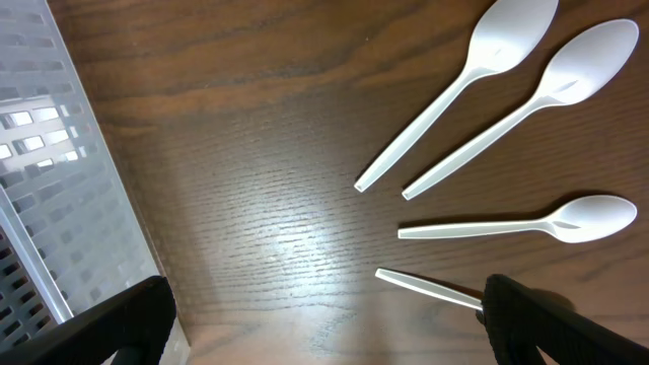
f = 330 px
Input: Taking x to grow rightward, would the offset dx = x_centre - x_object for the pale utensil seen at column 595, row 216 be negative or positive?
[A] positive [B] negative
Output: [B]
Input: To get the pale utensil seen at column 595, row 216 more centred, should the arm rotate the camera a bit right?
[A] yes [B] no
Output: [A]
